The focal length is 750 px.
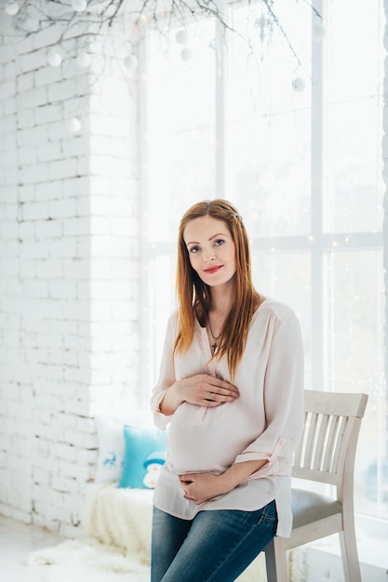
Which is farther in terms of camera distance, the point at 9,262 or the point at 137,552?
the point at 9,262

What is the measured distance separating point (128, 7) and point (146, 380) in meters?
1.85

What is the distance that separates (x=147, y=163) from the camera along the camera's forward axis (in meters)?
3.85

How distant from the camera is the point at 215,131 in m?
3.54

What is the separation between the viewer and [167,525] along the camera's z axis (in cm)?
201

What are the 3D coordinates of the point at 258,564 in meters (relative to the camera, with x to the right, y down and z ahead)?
(0.25, 1.05, 2.89)

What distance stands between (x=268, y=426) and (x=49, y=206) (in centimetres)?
224

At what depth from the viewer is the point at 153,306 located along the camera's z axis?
3869 mm

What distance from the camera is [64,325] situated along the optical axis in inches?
150

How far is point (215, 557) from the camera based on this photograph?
6.06 feet

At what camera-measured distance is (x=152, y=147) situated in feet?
12.7

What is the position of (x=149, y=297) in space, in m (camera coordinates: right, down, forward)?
(-0.23, 0.03, 3.87)

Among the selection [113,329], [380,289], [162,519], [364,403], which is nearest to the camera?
[162,519]

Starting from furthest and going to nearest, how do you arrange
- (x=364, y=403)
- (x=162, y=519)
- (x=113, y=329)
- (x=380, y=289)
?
1. (x=113, y=329)
2. (x=380, y=289)
3. (x=364, y=403)
4. (x=162, y=519)

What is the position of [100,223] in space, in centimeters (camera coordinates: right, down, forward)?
(-46, -33, 369)

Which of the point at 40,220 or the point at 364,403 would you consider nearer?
the point at 364,403

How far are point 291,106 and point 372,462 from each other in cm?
150

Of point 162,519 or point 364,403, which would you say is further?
point 364,403

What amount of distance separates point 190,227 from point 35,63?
2162 millimetres

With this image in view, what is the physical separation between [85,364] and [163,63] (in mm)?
1557

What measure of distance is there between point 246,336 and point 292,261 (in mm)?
1293

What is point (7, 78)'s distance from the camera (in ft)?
13.2

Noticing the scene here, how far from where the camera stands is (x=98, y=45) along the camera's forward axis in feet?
12.0
